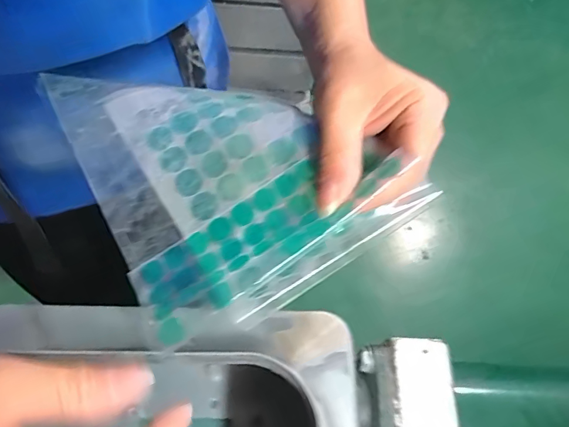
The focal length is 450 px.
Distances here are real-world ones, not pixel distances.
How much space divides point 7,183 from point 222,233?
26.7 cm

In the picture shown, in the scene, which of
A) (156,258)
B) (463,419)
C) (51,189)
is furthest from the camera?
(51,189)

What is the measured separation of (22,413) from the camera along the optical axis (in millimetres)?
160

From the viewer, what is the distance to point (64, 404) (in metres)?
0.166

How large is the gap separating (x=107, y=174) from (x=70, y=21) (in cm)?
9.3

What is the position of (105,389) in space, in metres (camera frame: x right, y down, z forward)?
(-0.069, 0.068, 0.172)

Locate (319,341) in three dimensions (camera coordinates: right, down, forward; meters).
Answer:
(0.020, 0.075, 0.263)

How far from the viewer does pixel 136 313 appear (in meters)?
0.264

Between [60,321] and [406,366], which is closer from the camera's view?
[60,321]

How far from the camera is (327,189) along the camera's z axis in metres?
0.200

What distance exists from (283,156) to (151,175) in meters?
0.070

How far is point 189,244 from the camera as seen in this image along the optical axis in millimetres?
221

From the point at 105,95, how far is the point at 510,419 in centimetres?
37.0

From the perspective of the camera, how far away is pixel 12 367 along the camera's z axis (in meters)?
0.167

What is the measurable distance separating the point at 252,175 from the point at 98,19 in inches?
5.56

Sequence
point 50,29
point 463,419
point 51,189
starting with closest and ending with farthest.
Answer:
1. point 50,29
2. point 463,419
3. point 51,189

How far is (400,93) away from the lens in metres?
0.212

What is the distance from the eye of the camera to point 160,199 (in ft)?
0.754

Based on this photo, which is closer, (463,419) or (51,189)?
(463,419)

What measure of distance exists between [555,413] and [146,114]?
373 mm

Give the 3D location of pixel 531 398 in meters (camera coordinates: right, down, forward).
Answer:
(0.196, 0.147, 0.356)

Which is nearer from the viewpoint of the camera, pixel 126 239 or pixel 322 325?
pixel 126 239

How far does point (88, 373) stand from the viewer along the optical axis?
0.569 feet
